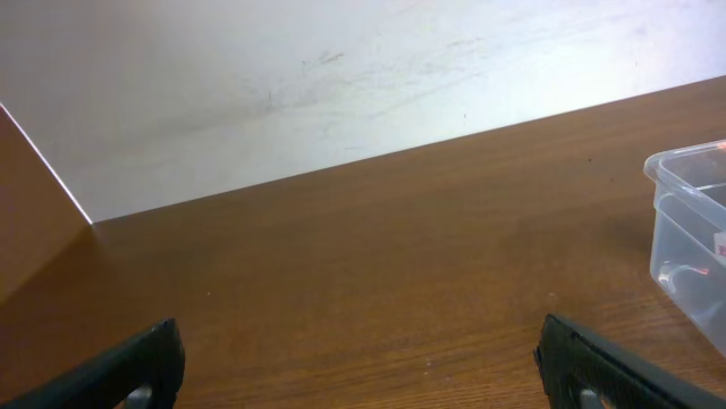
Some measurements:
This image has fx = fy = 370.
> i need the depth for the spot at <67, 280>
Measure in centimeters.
approx. 52.1 centimeters
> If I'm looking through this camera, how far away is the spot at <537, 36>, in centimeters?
approx. 53.5 centimeters
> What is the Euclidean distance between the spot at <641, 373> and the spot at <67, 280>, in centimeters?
approx. 66.1 centimeters
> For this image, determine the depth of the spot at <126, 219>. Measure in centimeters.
approx. 66.2 centimeters
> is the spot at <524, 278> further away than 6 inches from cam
yes
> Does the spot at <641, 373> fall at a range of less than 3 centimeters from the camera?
no
